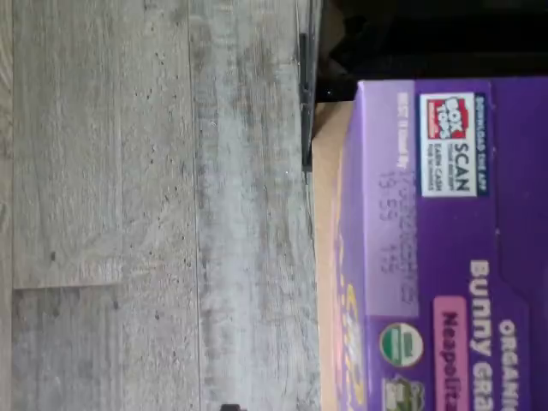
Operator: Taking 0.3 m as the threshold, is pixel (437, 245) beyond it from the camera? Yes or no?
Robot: no
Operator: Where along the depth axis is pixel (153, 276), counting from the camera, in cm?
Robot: around 39.5 cm
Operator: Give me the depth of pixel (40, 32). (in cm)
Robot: around 41.5 cm
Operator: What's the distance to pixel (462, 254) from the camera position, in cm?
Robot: around 12.1 cm
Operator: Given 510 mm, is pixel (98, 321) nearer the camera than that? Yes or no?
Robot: yes
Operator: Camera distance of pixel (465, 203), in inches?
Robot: around 4.8 in
